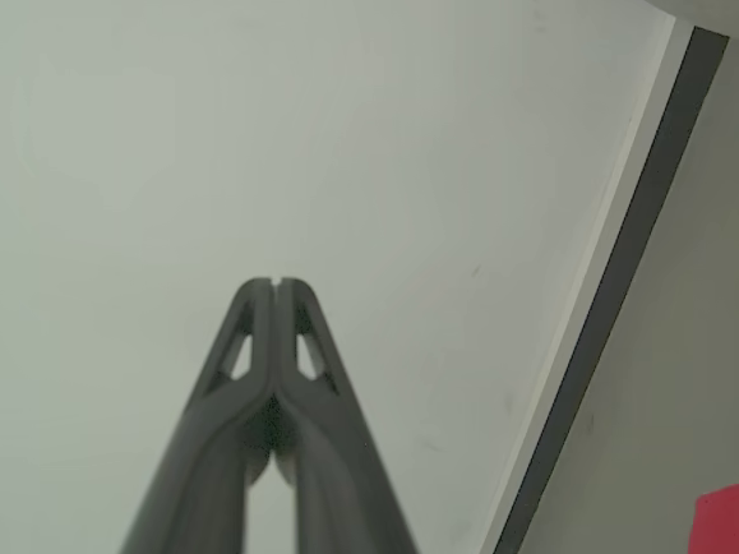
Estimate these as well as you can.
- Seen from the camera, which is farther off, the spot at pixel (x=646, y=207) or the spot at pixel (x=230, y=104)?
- The spot at pixel (x=646, y=207) is the more distant one.
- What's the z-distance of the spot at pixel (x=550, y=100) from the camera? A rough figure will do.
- I'd estimate 661 mm.
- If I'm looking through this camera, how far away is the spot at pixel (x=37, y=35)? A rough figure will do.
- It's about 538 mm away.
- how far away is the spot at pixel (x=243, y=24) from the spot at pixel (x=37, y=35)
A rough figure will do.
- Around 194 mm, point to point.
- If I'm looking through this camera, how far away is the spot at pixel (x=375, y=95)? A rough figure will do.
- I'd say 623 mm.
